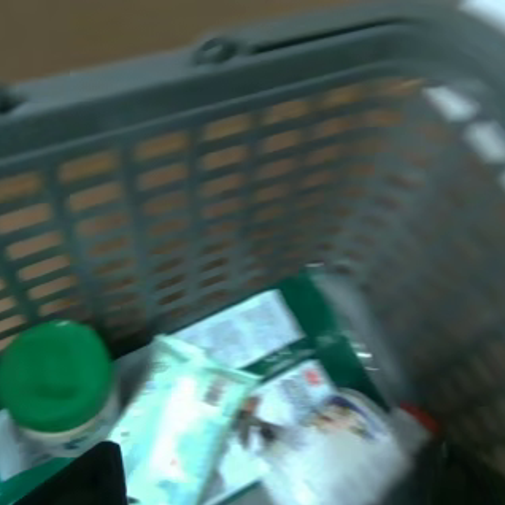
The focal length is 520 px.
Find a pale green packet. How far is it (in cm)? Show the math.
Position in the image: (212, 388)
Edges: (154, 436), (215, 464)
Span in the image = √((215 - 154)² + (464 - 436)²) = 67 px
Actual span ≈ 4.7 cm
Distance = focal length × actual span / span in the image = 520 × 4.7 / 67 = 36.5 cm
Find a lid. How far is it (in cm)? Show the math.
Position in the image: (53, 375)
Edges: (53, 323), (53, 432)
Span in the image = 432 - 323 = 109 px
Actual span ≈ 6.9 cm
Distance = focal length × actual span / span in the image = 520 × 6.9 / 109 = 32.9 cm
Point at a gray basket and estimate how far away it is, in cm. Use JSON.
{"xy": [108, 196], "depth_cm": 27.2}
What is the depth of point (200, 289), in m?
0.404
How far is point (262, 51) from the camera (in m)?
0.243
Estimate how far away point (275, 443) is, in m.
0.352
